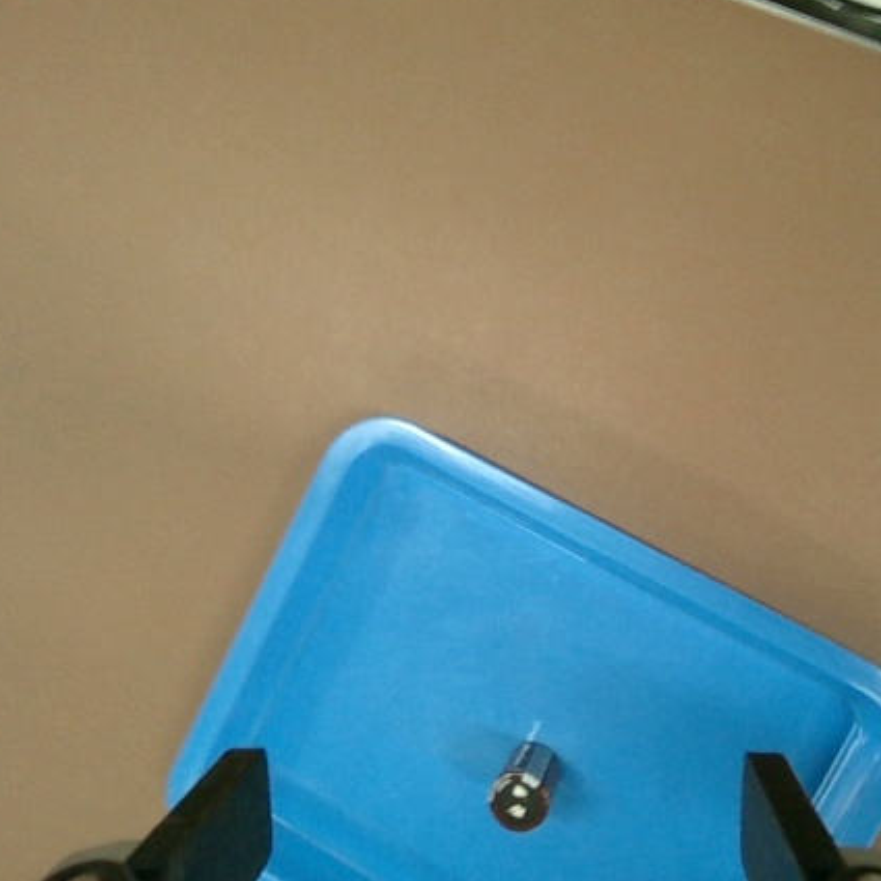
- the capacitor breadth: 27 mm
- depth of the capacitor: 389 mm
